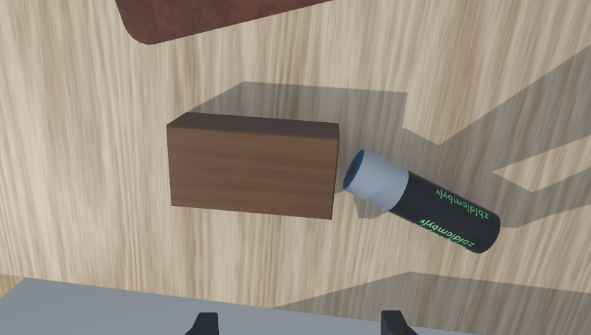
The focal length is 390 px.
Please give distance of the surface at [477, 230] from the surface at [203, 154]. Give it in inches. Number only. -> 4.9
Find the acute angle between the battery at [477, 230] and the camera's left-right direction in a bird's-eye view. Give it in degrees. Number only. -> 26
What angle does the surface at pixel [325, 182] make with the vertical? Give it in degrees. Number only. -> 90
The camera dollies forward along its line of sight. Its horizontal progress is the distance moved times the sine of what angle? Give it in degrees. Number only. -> 21
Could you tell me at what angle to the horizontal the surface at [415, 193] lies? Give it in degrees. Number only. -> 30
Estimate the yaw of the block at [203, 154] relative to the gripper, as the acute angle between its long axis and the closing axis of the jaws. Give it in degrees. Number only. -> 4
